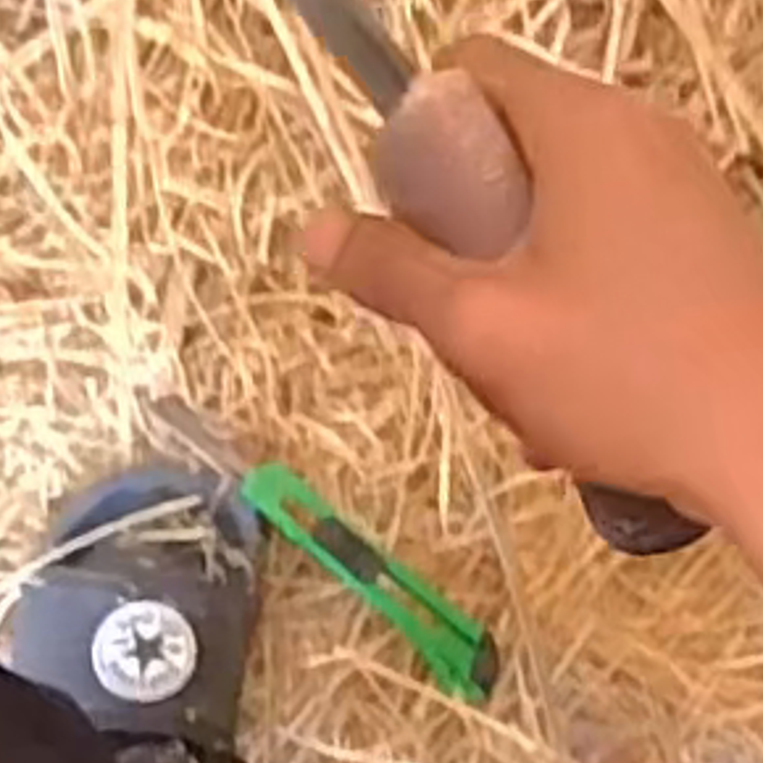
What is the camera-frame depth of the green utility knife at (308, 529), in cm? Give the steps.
Edges: (175, 396), (492, 691)
Physical span parallel to the image plane ≈ 19.5 cm
Span in the image = √((492 − 175)² + (691 − 396)²) = 433 px
Focal length ≈ 1550 px
Depth = focal length × physical span ÷ span in the image = 1550 × 19.5 ÷ 433 = 69.8 cm
